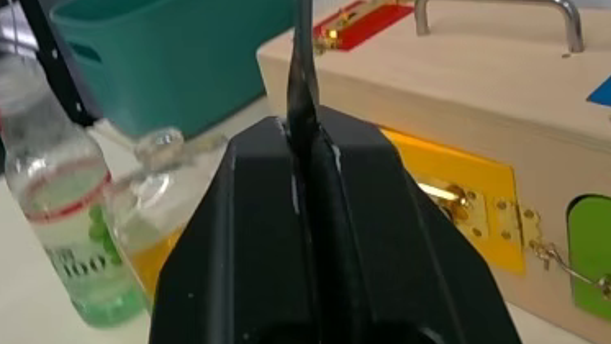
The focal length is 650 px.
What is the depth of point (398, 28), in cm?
43.9
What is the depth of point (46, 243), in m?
0.430
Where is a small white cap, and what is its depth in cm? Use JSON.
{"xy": [13, 82], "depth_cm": 39.0}
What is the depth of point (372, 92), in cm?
38.8
